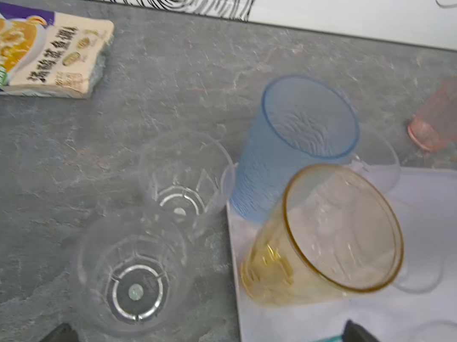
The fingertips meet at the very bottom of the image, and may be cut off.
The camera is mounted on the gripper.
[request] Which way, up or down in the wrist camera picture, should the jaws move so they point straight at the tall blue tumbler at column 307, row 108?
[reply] up
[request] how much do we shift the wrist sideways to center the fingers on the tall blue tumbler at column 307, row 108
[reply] right: 0.090 meters
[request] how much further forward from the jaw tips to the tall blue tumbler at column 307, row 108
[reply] roughly 0.197 meters
